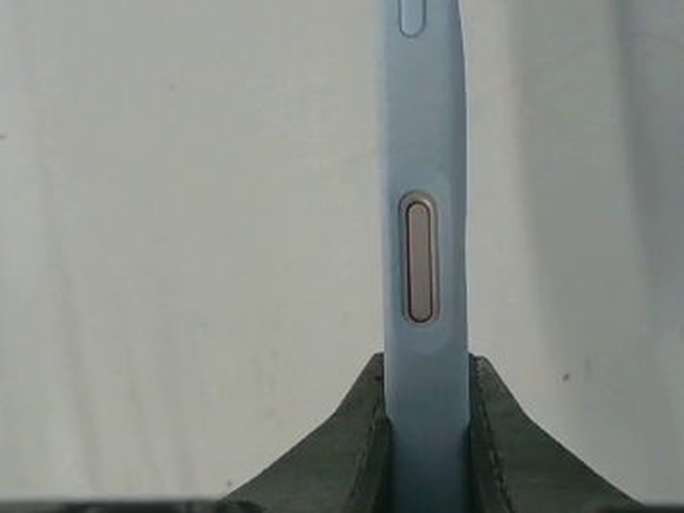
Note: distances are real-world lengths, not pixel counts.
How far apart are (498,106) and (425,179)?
18.5 centimetres

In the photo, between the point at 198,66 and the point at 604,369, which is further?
the point at 198,66

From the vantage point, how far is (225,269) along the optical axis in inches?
15.77

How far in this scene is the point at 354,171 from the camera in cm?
33.2

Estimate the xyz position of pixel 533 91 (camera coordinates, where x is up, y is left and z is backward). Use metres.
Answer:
(0.060, -0.069, -0.267)

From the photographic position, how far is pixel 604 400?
25.2 centimetres

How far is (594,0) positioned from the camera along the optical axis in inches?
9.78

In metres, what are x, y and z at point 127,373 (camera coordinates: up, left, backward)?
(-0.072, 0.129, -0.476)

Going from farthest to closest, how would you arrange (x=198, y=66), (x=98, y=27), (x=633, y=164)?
1. (x=98, y=27)
2. (x=198, y=66)
3. (x=633, y=164)

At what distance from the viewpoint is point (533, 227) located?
10.62 inches

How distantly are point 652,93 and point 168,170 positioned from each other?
0.910ft

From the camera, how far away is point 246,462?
0.398 metres

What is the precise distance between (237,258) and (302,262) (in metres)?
0.049

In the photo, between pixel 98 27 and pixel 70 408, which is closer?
pixel 98 27

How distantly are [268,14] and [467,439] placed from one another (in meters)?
0.303

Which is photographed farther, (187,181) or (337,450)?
(187,181)

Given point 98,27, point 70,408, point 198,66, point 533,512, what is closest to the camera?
point 533,512

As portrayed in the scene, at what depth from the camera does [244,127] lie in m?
0.384

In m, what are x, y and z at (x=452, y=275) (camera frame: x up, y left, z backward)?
(-0.003, -0.016, -0.104)

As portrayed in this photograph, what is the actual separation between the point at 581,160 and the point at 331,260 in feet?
0.428

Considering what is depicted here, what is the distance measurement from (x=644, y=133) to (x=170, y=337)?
295mm

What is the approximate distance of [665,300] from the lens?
235mm

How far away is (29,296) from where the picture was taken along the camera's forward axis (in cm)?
56.5
